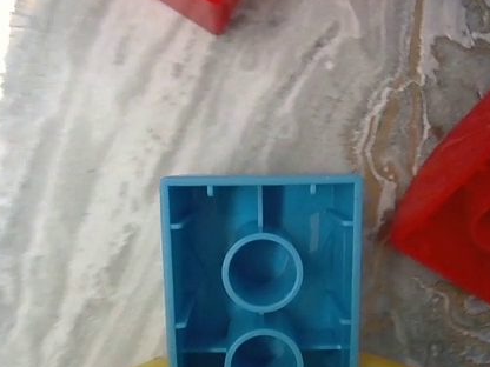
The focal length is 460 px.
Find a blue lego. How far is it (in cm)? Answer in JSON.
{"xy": [263, 249], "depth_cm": 8.5}
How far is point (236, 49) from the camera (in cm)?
9.8
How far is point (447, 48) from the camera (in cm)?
10.1
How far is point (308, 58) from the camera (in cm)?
9.9
